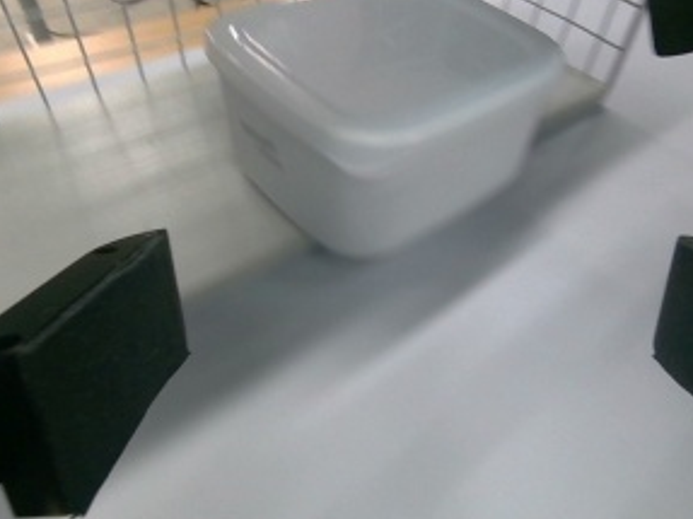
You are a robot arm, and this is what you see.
Depth check: is pixel (129, 155) in front of pixel (358, 496) from the camera's point of view? Reply YES or NO.
NO
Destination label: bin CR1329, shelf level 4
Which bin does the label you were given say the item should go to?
CR1329
Has pixel (469, 358) got more than 400 mm of space between it and the camera? Reply YES or NO.
NO
How far would I have to move to get from pixel (129, 155) to the box at (385, 112) in a straight line?
around 144 mm
How far from the camera would you say the box at (385, 112) is?
around 174 mm
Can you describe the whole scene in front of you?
A pale, lidded container with rounded corners sits on a light surface, casting a soft shadow. Thin wire bars stand behind it, with a brownish area visible beyond them at the top left. Dark gripper parts show at the edges of the slightly blurry view.
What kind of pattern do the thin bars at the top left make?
A row of spaced bars
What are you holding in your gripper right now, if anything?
Nothing
